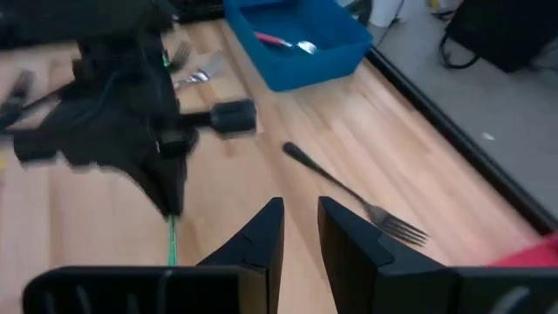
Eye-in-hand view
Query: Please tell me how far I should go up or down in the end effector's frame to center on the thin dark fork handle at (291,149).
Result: 6.9 centimeters down
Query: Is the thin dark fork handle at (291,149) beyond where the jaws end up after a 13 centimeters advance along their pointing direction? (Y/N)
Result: Y
